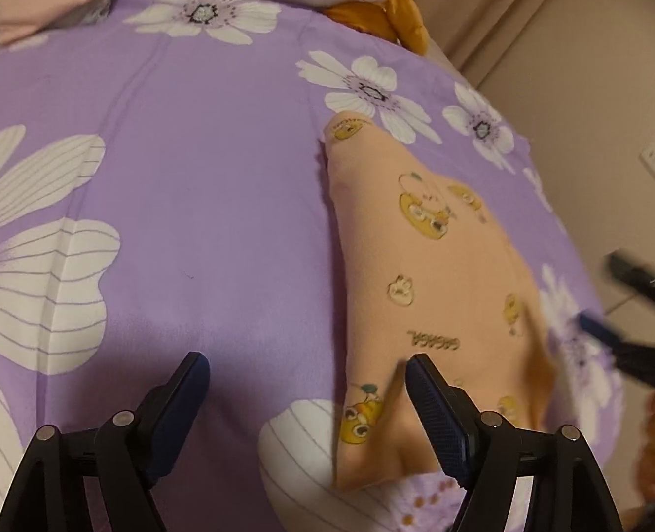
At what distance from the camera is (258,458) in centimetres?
9.5

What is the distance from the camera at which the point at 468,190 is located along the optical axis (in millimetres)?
237

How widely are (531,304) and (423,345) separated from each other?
0.127 m

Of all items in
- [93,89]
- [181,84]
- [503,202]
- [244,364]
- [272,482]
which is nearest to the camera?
[272,482]

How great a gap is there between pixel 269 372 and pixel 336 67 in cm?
43.9

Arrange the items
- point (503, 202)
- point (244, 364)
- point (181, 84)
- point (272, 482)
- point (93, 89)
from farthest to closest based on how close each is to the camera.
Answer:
1. point (503, 202)
2. point (181, 84)
3. point (93, 89)
4. point (244, 364)
5. point (272, 482)

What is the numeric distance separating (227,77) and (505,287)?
0.299 meters

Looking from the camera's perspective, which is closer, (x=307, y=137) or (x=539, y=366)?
(x=539, y=366)

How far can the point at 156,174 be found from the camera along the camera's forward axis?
0.144 meters

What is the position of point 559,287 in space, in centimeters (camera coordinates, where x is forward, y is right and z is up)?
(33.5, 32.8, -2.7)

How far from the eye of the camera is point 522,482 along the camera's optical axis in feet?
0.468

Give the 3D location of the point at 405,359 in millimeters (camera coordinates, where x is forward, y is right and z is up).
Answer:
(123, 34, -40)

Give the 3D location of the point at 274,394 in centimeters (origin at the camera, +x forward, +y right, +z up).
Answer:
(11.3, -2.1, -5.2)

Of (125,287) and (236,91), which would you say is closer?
(125,287)

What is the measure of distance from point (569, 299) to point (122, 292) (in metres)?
0.505

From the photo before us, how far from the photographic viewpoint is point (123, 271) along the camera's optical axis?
0.357 ft

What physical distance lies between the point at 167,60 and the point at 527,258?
1.537 feet

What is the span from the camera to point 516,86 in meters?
0.963

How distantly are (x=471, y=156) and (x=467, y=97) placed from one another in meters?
0.190

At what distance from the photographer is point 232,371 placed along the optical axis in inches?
4.36

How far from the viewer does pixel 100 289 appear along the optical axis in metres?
0.099

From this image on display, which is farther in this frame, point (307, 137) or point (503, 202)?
point (503, 202)

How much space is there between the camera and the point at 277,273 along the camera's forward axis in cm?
14.7
